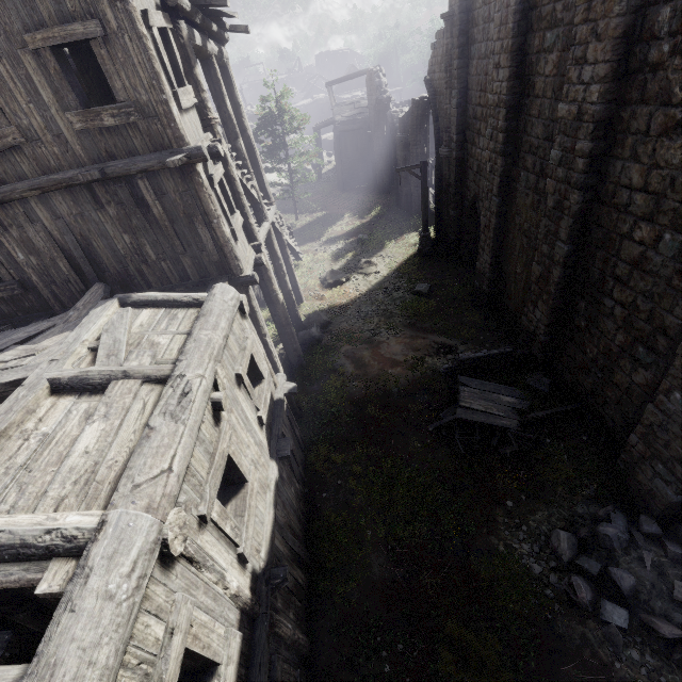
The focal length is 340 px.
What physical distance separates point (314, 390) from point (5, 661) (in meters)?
8.74

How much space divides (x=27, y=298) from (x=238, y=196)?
585 centimetres

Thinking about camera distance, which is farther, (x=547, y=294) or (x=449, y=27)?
(x=449, y=27)

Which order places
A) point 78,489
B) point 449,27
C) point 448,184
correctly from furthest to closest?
point 448,184 → point 449,27 → point 78,489

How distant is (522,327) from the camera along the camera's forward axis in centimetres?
1173

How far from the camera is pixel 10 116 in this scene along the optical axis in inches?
254

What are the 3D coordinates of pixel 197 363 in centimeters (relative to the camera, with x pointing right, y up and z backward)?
(-196, -31, -466)

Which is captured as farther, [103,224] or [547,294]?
[547,294]

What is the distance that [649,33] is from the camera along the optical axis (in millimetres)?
6043

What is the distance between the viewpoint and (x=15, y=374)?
5000mm

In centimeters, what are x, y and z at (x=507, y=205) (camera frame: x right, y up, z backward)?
(597, 486, -1220)

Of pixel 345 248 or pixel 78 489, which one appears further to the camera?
pixel 345 248

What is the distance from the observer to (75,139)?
6.70 meters

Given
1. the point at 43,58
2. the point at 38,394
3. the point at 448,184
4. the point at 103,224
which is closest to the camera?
the point at 38,394

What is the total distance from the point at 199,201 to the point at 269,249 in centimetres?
538

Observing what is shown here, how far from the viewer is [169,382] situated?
4.38 meters

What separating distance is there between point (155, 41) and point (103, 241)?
4122 millimetres

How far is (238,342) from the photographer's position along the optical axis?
20.7ft

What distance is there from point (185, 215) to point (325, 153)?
39.6 metres

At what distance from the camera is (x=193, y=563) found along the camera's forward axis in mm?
3641

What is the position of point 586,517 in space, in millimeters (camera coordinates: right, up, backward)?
(5667, -4069, -7867)

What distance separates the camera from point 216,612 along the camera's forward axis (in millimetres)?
3879

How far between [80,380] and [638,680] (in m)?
9.85
